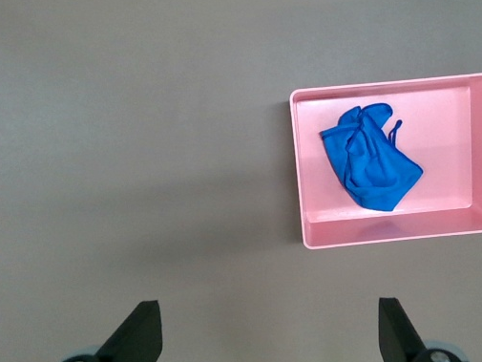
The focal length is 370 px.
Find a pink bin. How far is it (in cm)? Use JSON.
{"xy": [402, 230], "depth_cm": 60.3}
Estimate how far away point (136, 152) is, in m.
0.64
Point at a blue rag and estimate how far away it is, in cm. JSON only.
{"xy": [370, 163], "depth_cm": 61.9}
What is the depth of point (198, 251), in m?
0.67
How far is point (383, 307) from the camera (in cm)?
13.8
